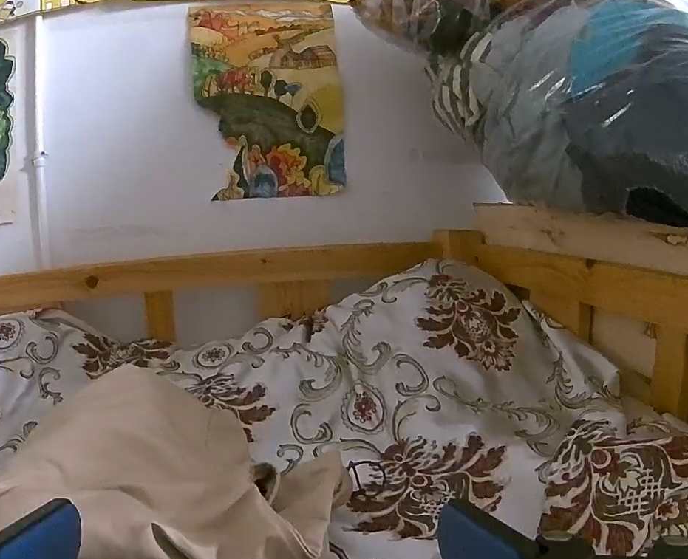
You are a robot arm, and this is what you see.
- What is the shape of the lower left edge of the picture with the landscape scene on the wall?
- The lower left edge is irregular and jagged, as though part of it had been torn away.
- How much distance separates the camera from the point at (x=403, y=391)? Reply in plain English.
- 0.648 m, roughly.
- So how far is the point at (x=339, y=172) from the folded beige garment at (x=164, y=495)? Reply in plain English.
- I get 0.719 m.
- closer one? the folded beige garment at (x=164, y=495) / the point at (x=550, y=177)
Reply in plain English.
- The folded beige garment at (x=164, y=495) is nearer the lens.
- ok so the point at (x=339, y=172) and the point at (x=128, y=515), which one is further away from the camera in this shot
Reply in plain English.
- The point at (x=339, y=172) is the more distant one.
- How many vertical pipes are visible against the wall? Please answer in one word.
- One
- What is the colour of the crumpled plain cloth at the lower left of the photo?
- Beige
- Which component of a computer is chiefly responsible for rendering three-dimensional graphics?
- The graphics processing unit
